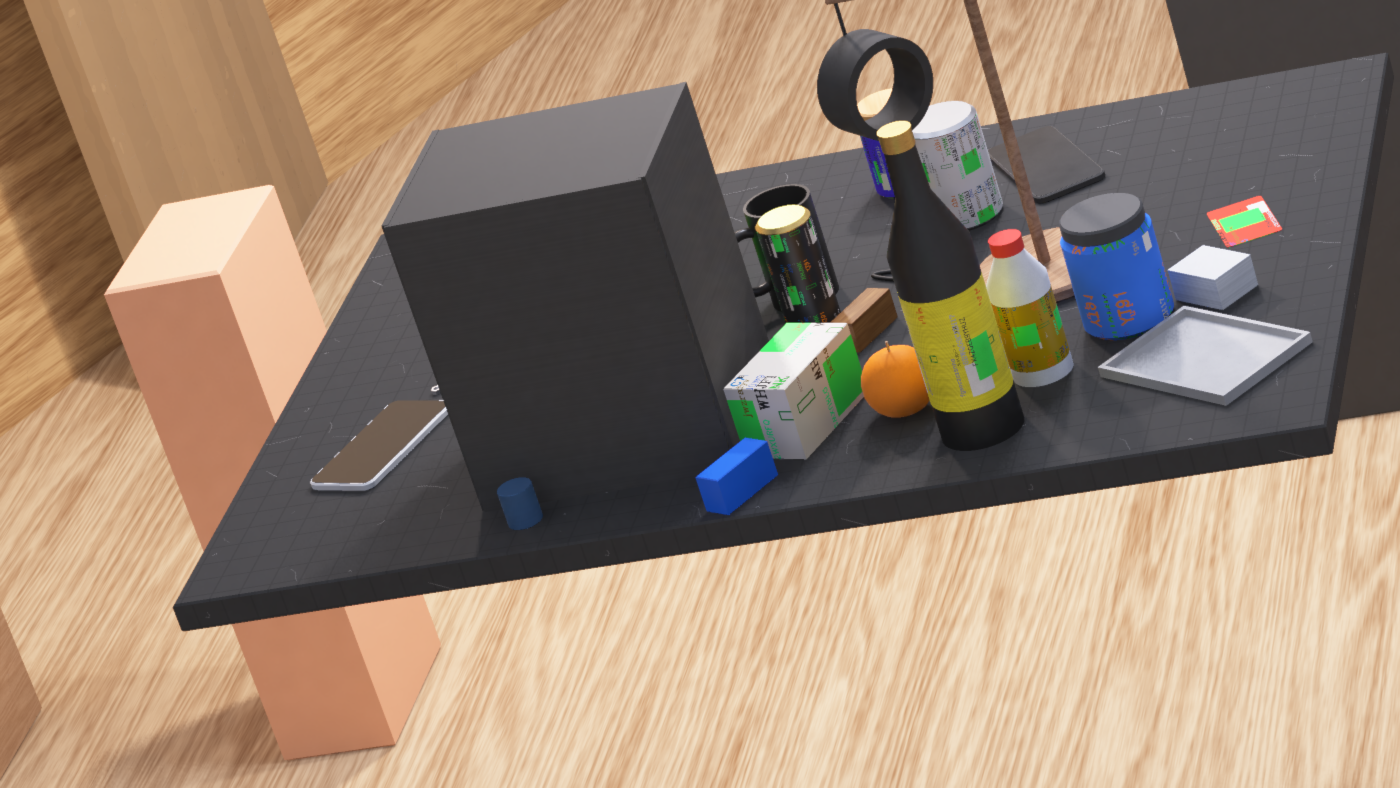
| deeper object, the bottle at <1026, 313> vs pixel <308, 727> | pixel <308, 727> |
| distant one of the tray at <1205, 355>, pixel <491, 19> | pixel <491, 19> |
| camera depth of the cylinder at <519, 503> (m) | 4.18 |
| farther-by pixel <216, 42> vs pixel <484, 379> (m) | 2.78 |
